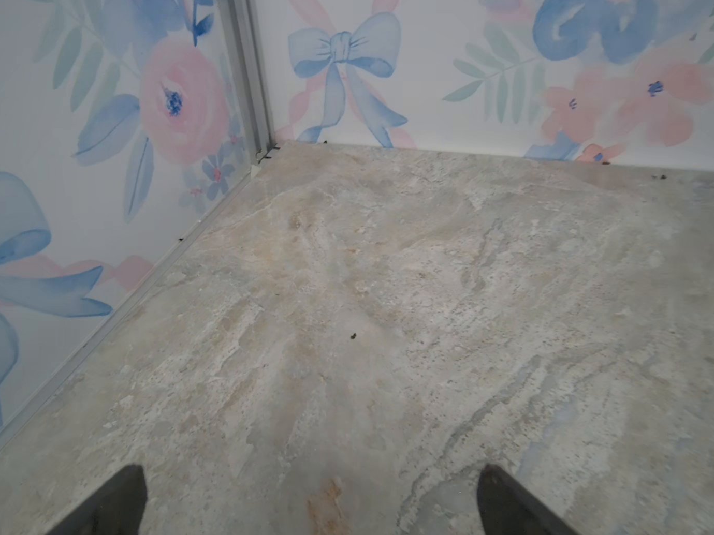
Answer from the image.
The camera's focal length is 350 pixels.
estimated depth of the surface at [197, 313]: 10.2 inches
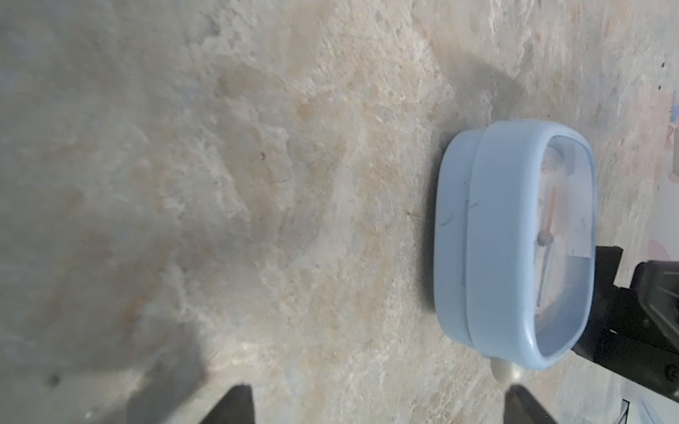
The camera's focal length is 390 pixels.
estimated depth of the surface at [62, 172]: 3.2 inches
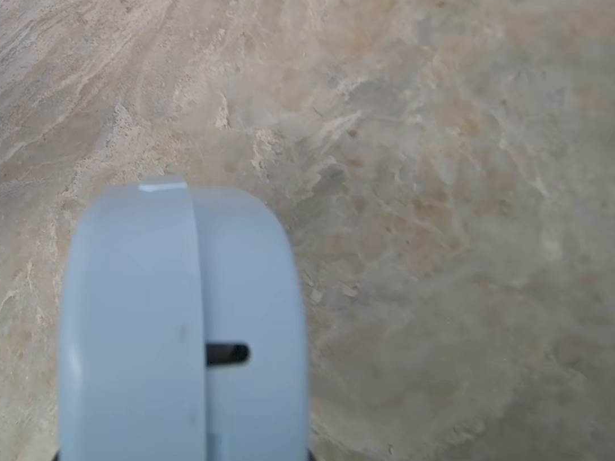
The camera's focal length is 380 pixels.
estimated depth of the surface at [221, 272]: 2.5 inches
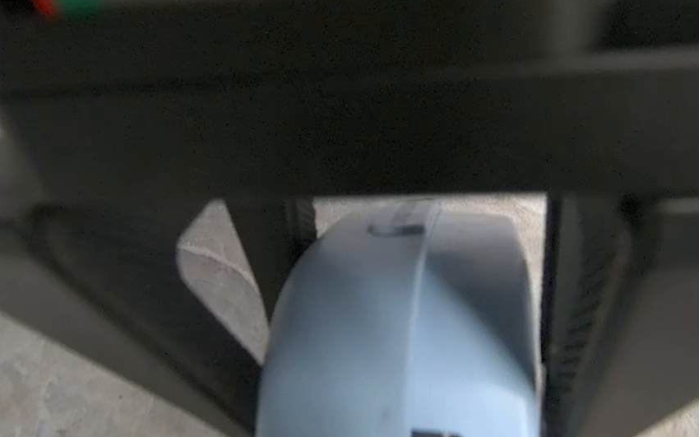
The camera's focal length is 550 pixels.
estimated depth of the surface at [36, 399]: 6.3 inches
